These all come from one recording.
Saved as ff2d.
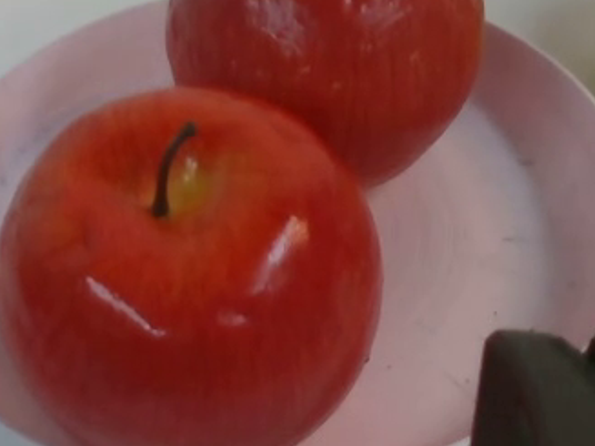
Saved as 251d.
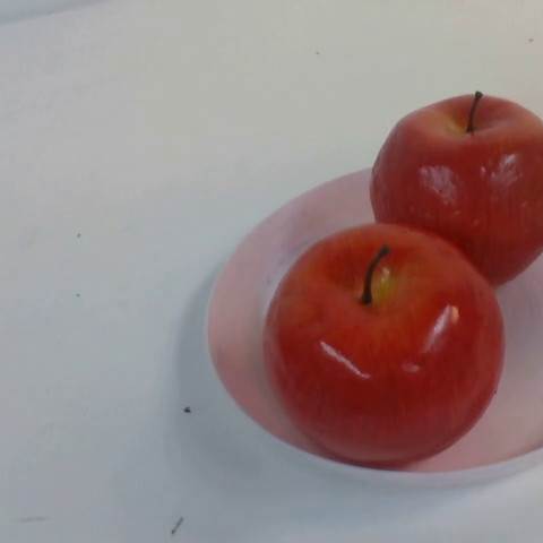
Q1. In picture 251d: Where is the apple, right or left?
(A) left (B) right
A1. (B)

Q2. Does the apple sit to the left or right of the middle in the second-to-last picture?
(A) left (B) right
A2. (A)

